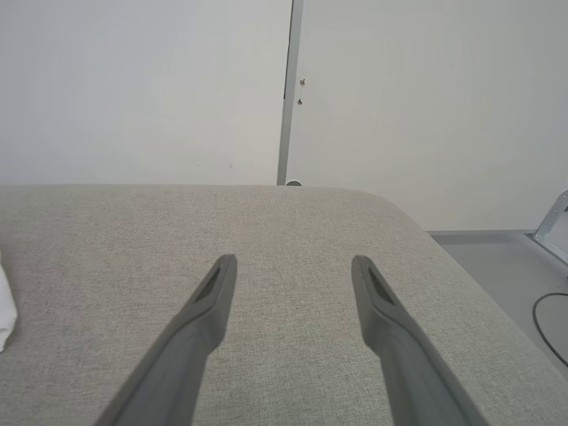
distance from the surface at column 451, row 357 to the surface at column 125, row 123:
57.5 cm
further back: the surface at column 125, row 123 or the surface at column 451, row 357:
the surface at column 125, row 123
distance from camera to the surface at column 252, row 242:
29.9 cm
camera distance difference the surface at column 309, row 38 vs the surface at column 323, row 409:
35.9 cm
the surface at column 207, row 112 farther than the surface at column 425, row 368 by:
47.4 cm
distance between the surface at column 323, row 409 and the surface at column 425, row 368:
13.8 cm
3D dist the surface at column 207, row 112 to the surface at column 309, row 38:
23.3 cm
